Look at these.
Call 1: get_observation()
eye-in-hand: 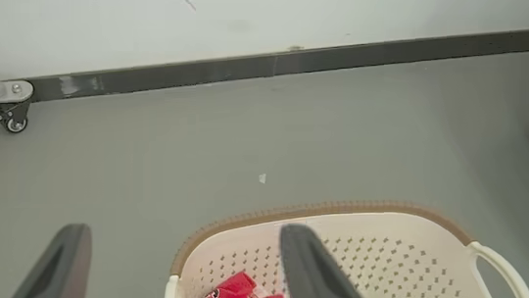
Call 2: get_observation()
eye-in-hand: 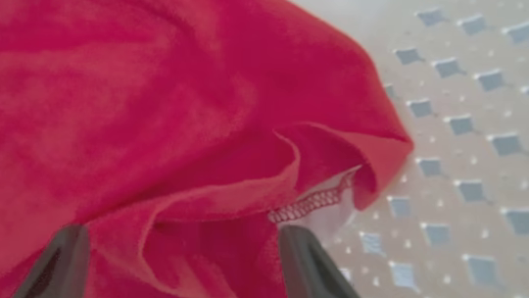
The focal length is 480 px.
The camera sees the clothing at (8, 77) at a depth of 104 mm.
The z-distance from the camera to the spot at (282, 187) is 115 mm.
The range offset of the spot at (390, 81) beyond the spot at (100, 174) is 33 mm.
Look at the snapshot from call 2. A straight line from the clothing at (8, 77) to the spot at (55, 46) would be 13 mm long.
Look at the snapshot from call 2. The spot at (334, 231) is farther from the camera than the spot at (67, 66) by 28 mm.
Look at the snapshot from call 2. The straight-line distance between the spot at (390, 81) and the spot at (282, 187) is 49 mm.
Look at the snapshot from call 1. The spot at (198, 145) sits 729 mm from the camera.
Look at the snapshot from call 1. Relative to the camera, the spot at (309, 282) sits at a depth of 89 mm.
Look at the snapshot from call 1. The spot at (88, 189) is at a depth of 653 mm.
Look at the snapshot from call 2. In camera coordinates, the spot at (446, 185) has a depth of 114 mm.
